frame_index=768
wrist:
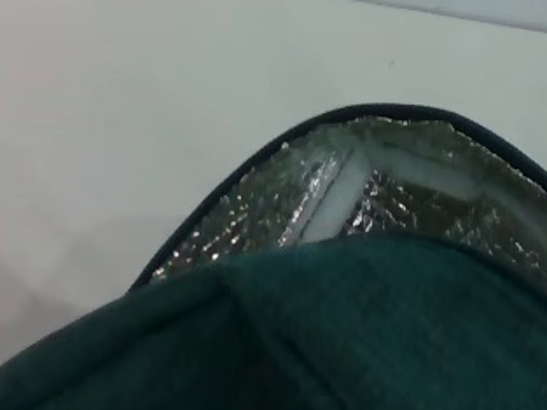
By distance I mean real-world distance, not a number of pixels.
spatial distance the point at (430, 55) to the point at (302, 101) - 165 millimetres
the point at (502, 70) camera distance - 750 millimetres
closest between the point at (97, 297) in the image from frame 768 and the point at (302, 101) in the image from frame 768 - the point at (97, 297) in the image from frame 768
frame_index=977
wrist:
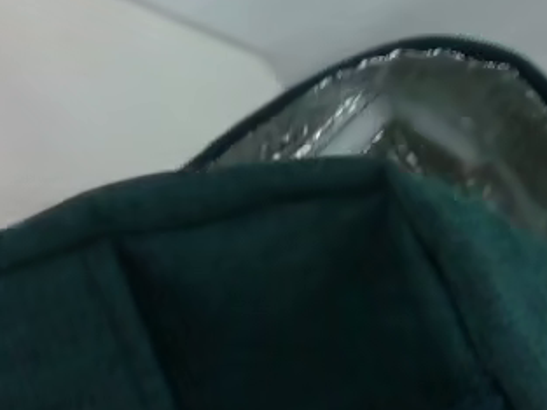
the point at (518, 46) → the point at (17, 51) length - 809 millimetres
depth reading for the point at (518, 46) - 1204 millimetres
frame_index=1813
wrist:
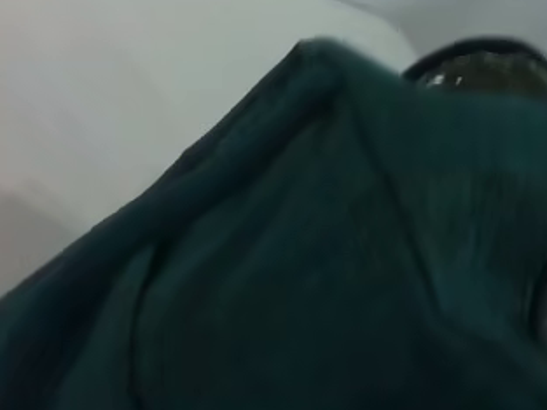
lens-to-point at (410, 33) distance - 1043 millimetres
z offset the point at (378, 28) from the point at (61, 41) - 422 millimetres
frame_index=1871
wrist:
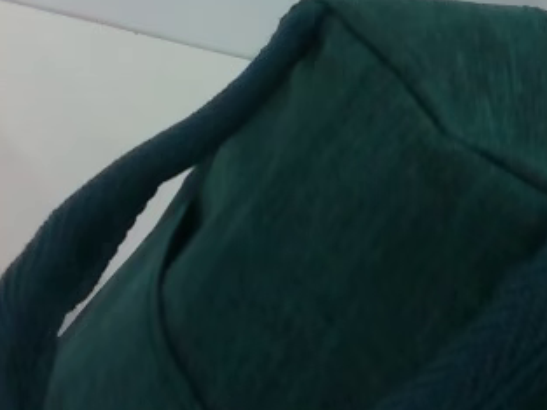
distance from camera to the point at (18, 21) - 567 millimetres
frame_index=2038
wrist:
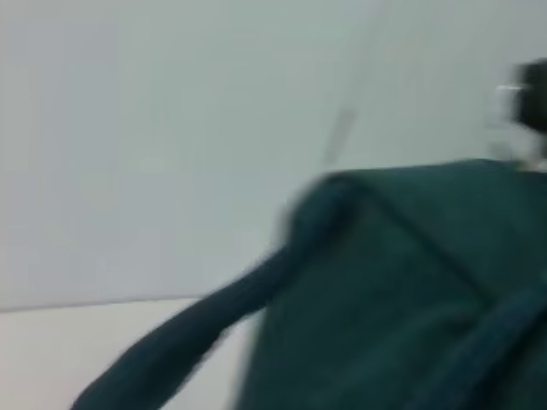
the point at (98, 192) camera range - 589 millimetres
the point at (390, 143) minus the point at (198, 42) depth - 216 millimetres
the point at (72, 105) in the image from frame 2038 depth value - 545 millimetres
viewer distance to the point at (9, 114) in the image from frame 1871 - 494 millimetres
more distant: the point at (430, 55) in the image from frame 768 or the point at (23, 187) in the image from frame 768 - the point at (430, 55) in the image from frame 768
